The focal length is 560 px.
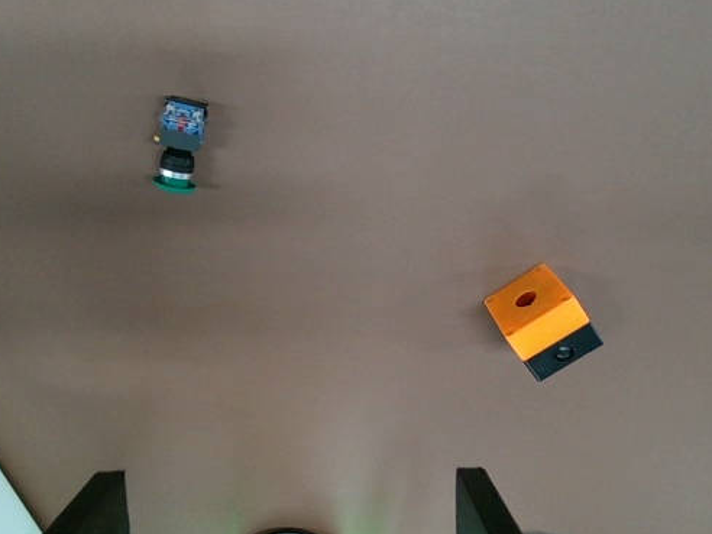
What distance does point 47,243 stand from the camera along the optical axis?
52.3 centimetres

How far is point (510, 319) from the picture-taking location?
54.2cm

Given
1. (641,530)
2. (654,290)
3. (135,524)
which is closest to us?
(654,290)

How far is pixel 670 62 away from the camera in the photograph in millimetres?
502

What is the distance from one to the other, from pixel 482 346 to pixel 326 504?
0.287 meters

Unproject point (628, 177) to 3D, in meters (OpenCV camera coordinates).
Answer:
(0.259, -0.085, 0.545)

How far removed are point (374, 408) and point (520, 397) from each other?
0.553 ft

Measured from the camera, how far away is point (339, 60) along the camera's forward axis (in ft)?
1.568

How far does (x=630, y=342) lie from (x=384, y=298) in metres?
0.282

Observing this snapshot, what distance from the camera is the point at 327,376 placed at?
0.615 meters

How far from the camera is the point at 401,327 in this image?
596 mm

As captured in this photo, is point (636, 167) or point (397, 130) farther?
point (636, 167)

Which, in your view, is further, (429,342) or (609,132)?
(429,342)

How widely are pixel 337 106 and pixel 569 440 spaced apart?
0.484m

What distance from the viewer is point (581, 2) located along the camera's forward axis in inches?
18.69

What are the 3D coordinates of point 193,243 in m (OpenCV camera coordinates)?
(-0.158, -0.022, 0.536)

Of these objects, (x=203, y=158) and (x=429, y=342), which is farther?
(x=429, y=342)

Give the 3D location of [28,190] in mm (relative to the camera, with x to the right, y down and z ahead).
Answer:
(-302, -71, 500)

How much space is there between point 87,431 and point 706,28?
734 millimetres

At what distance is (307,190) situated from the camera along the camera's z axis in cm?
52.4

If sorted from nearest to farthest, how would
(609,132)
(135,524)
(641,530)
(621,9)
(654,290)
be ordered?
(621,9)
(609,132)
(654,290)
(135,524)
(641,530)

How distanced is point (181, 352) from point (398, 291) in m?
0.238

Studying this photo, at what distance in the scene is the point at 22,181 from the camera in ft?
1.630
